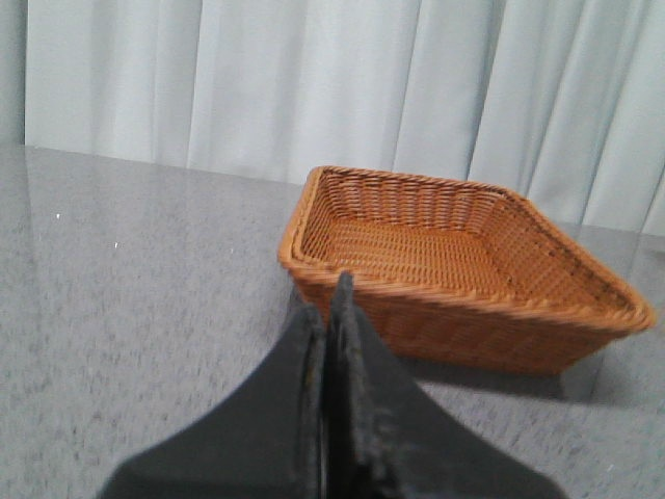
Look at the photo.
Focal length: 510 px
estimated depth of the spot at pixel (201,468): 54 mm
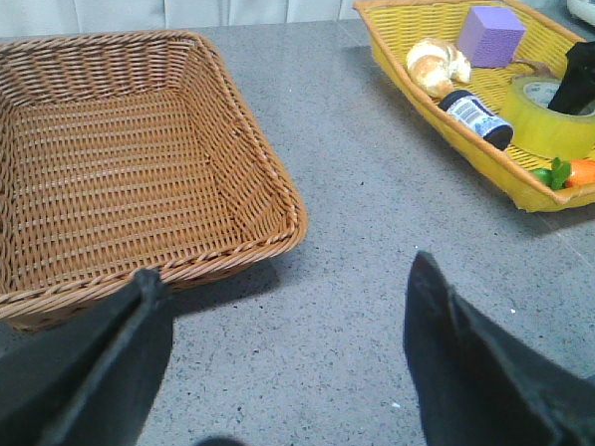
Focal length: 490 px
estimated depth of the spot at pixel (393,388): 343 mm
